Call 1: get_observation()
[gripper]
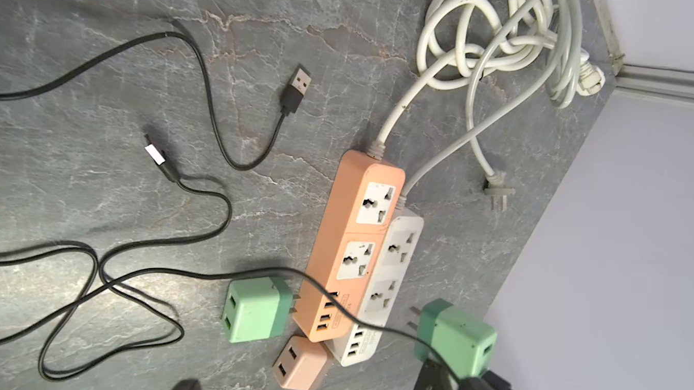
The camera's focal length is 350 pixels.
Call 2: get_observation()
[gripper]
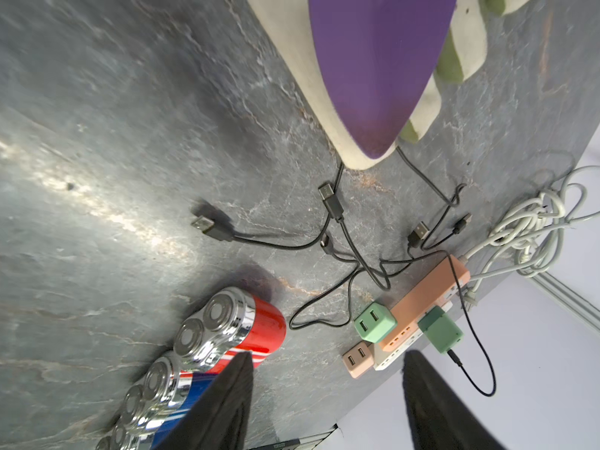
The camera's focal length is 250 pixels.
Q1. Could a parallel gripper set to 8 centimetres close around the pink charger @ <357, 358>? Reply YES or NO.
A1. YES

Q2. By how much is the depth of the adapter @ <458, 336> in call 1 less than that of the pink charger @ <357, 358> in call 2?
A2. 13.6 centimetres

